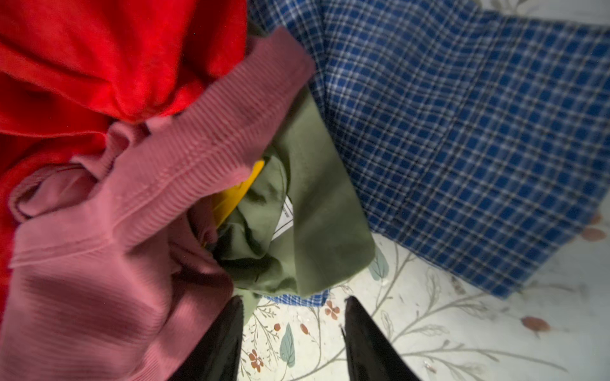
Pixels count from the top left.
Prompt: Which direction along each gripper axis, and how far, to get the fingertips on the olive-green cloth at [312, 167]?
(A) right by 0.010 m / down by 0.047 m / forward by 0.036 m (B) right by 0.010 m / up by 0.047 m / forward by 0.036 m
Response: B

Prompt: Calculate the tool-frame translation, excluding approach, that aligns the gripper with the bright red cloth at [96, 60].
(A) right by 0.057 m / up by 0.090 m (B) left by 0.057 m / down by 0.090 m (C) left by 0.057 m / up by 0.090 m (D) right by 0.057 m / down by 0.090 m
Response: C

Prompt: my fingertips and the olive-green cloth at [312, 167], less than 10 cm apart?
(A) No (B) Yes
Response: B

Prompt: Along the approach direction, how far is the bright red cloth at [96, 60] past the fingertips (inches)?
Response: 0.4 in

